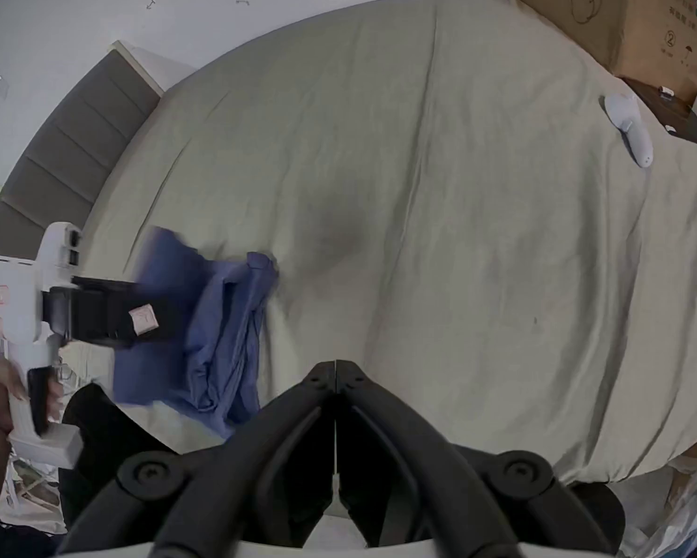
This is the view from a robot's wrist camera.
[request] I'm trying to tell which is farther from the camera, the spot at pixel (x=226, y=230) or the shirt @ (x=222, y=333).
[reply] spot at pixel (x=226, y=230)
